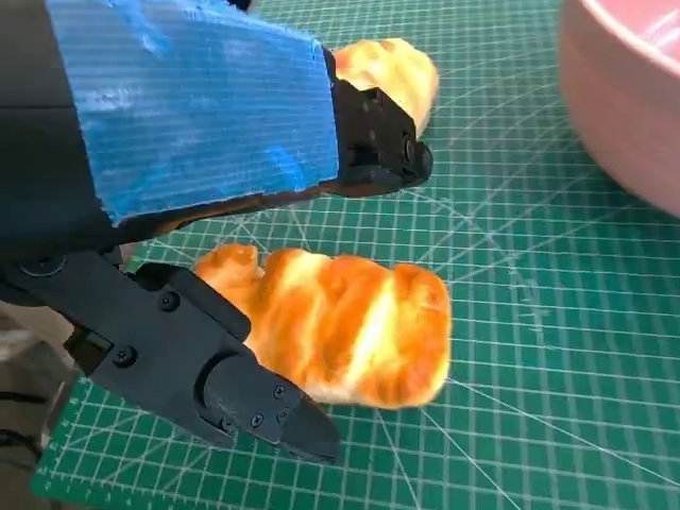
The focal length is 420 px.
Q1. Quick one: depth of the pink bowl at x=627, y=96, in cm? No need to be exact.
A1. It's 14 cm away.

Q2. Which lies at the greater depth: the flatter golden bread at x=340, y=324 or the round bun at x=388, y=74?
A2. It would be the round bun.

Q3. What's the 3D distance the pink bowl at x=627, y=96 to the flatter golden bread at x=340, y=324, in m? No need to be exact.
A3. I'd say 0.13 m.

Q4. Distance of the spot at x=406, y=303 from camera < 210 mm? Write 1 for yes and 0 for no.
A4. 1

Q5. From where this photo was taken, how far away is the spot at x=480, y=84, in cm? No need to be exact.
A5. Looks like 27 cm.

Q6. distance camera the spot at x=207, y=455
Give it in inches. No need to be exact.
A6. It's about 7 in away.

